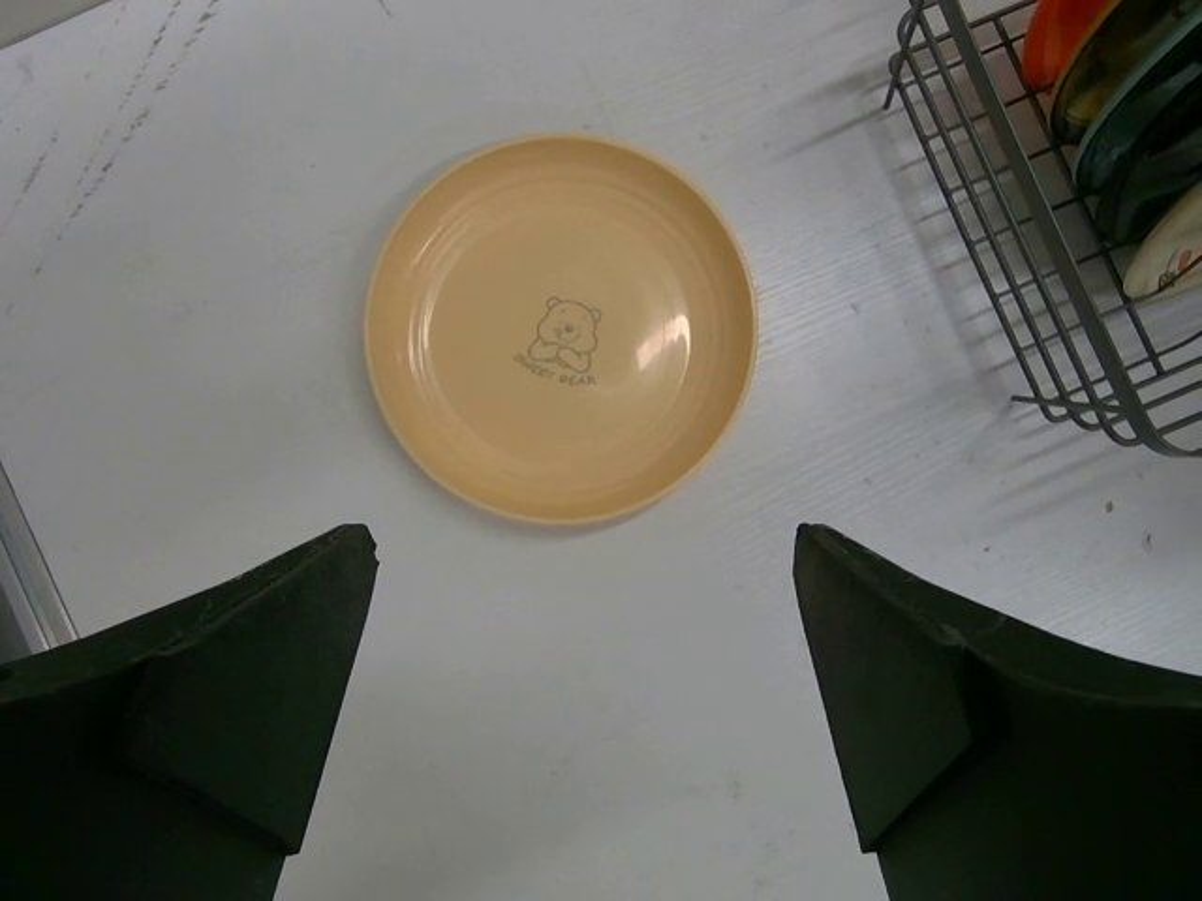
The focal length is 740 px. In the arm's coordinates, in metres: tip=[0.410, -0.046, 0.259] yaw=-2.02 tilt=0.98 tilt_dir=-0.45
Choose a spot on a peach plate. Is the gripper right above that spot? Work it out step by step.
Peach plate: pixel (560, 325)
Spot straight below the gripper: (602, 534)
Offset right in the image ≈ -0.021 m
Offset up in the image ≈ 0.110 m
Image right, in the arm's axes = (cos(yaw), sin(yaw)) = (cos(-2.02), sin(-2.02)) = (-0.434, -0.901)
Image up, in the arm's axes = (-sin(yaw), cos(yaw)) = (0.901, -0.434)
Move = offset right * image right + offset up * image up = -0.021 * (-0.434, -0.901) + 0.110 * (0.901, -0.434) = (0.108, -0.029) m
New position = tip + move = (0.410, -0.046) + (0.108, -0.029) = (0.518, -0.075) m
Length of the move = sqrt(0.108^2 + (-0.029)^2) = 0.112 m
Lined up (within 0.02 m)? 0.112 >= 0.02, so no
